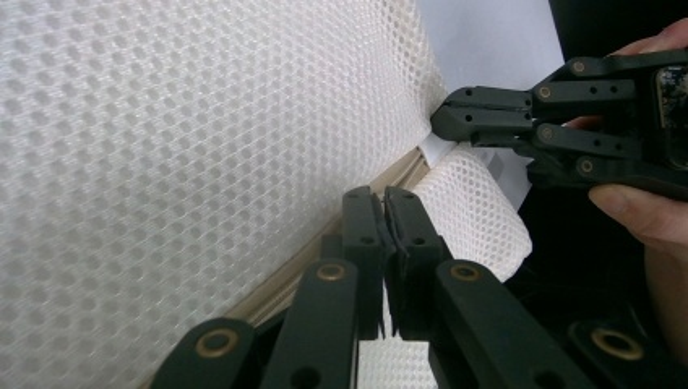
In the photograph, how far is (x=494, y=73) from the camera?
23.6 centimetres

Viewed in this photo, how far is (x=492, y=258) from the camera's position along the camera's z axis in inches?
7.03

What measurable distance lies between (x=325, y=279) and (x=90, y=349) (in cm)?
6.0

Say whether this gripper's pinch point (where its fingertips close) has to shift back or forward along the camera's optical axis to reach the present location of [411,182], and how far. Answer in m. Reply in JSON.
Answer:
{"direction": "forward", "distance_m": 0.047}

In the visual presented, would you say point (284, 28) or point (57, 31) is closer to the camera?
point (57, 31)

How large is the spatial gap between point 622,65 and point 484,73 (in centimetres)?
7.5

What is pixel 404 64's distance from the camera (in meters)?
0.157

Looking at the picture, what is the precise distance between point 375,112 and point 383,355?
10.1 cm

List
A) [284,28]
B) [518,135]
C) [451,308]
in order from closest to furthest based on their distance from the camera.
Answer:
[451,308]
[284,28]
[518,135]

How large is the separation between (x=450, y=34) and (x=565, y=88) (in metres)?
0.069

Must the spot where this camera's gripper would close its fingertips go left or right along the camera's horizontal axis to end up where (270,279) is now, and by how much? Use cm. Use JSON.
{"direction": "left", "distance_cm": 3.1}

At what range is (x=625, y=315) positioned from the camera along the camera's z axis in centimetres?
29.1

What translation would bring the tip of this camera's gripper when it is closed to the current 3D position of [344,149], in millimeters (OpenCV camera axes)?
(-9, -24, 20)

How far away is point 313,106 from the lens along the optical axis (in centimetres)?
12.6

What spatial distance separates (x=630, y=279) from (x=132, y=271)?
363mm

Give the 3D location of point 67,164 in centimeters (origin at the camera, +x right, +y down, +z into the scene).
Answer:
(-6.3, -0.7, 7.9)

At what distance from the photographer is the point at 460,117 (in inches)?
6.28

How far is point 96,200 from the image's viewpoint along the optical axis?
83 mm

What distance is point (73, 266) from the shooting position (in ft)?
0.261

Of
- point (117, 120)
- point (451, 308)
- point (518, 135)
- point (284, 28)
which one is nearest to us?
point (451, 308)

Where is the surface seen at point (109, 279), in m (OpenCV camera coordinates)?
(-0.056, 0.020, 0.084)

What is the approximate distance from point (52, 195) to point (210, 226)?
0.119ft

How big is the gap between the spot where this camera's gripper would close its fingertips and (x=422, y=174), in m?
0.062

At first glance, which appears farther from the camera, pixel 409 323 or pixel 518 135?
pixel 518 135

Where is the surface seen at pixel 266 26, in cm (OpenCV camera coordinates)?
(-2.6, -5.6, 11.7)

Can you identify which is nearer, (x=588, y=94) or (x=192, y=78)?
(x=192, y=78)

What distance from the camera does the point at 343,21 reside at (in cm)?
13.9
